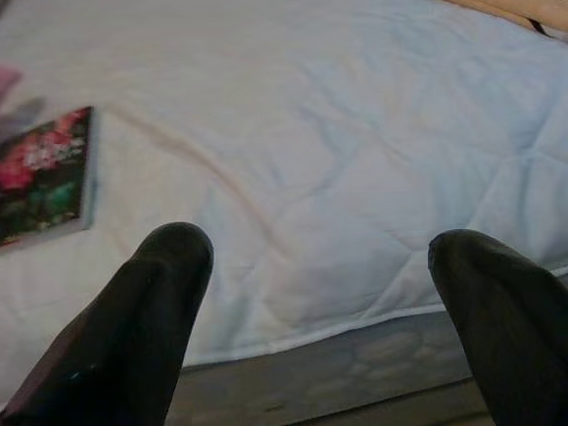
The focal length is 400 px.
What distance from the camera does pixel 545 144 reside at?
13.33 inches

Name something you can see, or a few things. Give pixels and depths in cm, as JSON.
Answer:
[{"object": "book", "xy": [34, 170], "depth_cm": 46.9}]

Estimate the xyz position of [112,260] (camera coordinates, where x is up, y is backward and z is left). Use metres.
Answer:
(-0.045, -0.374, 0.159)

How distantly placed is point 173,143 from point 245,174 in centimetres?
10.7

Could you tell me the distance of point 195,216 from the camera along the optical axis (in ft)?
1.248

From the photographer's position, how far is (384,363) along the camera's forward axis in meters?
0.418

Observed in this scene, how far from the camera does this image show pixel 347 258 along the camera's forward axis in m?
0.335

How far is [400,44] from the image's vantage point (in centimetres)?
45.4

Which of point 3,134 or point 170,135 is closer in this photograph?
point 170,135

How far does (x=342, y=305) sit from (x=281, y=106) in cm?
22.8

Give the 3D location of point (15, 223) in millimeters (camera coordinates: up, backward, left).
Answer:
(-11, -421, 281)

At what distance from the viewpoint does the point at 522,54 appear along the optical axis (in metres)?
0.389

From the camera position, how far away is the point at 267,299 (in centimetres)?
34.0

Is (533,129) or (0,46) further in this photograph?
(0,46)

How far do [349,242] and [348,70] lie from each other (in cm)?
21.9

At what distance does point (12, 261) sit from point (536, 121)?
1.667ft

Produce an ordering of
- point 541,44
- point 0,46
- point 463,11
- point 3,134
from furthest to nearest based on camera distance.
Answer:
point 0,46
point 3,134
point 463,11
point 541,44

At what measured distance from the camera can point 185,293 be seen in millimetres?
85
